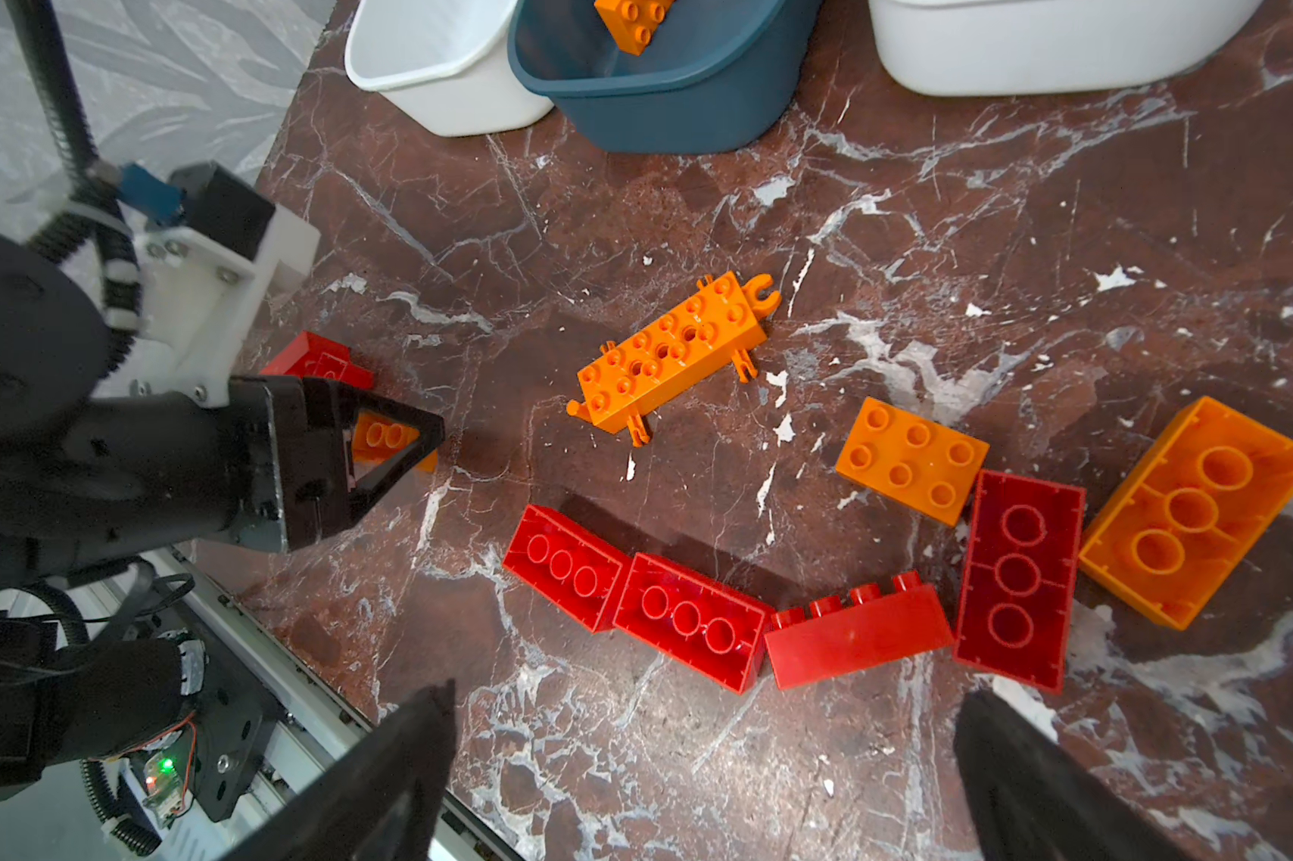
Query: how long is the thing, the larger orange brick near (1223, 471)
Report lengths in centimetres. Just the number.
Result: 6.7
Query: In three-dimensional space, how far apart are the white tub near (1092, 24) and the larger orange brick near (1223, 471)? Report lengths in centimetres. Just the number.
Result: 15.5
